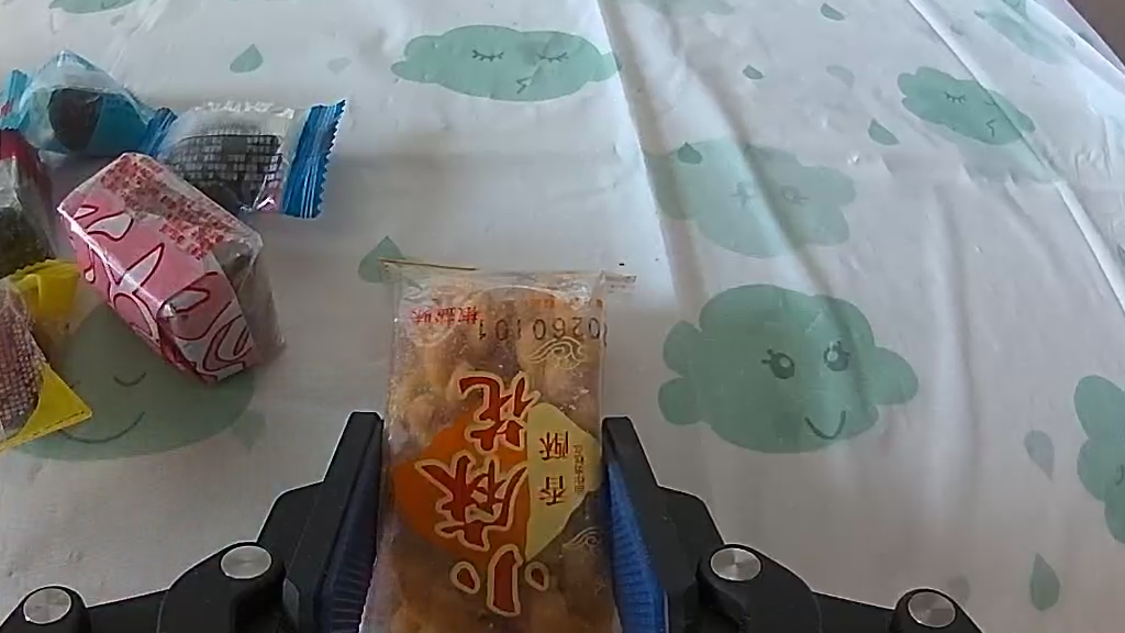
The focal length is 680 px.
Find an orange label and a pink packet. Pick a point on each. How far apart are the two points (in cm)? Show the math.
Orange label: pixel (504, 475), depth ≈ 10.5 cm
Pink packet: pixel (181, 271), depth ≈ 11.8 cm
Difference in the image plane ≈ 6.8 cm
Depth difference = 11.8 − 10.5 = 1.3 cm
Straight-line distance = √(difference in the image plane² + depth difference²) = √(6.8² + 1.3²) = 6.9 cm
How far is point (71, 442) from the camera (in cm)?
12.6
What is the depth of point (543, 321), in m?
0.12
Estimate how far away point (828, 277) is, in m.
0.16
